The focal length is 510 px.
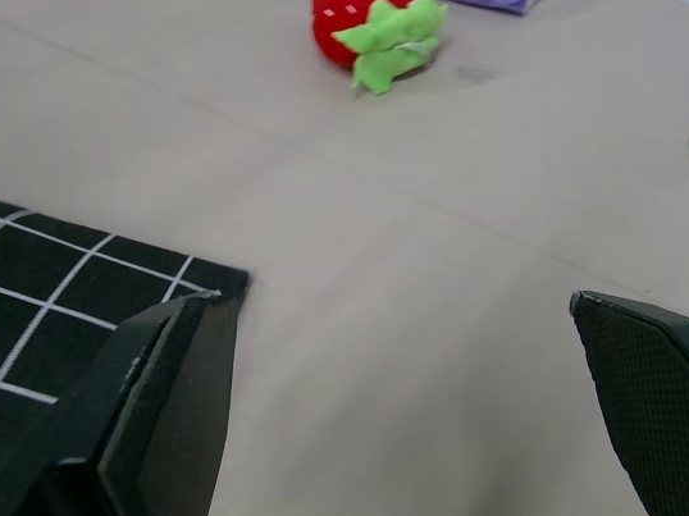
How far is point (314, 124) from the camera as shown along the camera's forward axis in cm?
33.1

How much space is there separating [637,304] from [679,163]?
0.301 metres

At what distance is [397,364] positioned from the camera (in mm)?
222

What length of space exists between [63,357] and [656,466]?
211 millimetres

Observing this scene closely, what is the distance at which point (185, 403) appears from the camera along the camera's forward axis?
0.227 ft

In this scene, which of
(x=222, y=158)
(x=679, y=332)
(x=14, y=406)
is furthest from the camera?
(x=222, y=158)

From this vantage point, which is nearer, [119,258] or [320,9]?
[119,258]

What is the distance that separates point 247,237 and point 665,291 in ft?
0.717

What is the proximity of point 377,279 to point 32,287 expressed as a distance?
159mm

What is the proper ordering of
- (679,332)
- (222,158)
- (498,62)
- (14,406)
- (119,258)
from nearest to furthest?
(679,332)
(14,406)
(119,258)
(222,158)
(498,62)

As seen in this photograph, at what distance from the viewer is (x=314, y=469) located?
0.192 metres

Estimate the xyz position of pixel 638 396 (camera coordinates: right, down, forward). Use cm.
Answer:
(4.6, 2.2, 7.8)

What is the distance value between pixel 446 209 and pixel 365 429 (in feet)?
0.456

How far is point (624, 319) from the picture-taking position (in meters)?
0.083

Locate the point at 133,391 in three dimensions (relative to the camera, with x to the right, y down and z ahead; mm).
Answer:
(-25, 16, 61)

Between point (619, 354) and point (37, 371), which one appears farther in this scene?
point (37, 371)

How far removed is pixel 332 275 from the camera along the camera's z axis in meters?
0.254

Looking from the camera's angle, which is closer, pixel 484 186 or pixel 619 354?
pixel 619 354

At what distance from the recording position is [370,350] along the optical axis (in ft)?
0.744

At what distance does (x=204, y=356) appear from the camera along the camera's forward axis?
78 millimetres

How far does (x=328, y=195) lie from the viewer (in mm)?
291

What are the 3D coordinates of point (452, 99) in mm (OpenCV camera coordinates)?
(76, -112, 355)

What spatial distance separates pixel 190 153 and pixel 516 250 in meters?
0.200
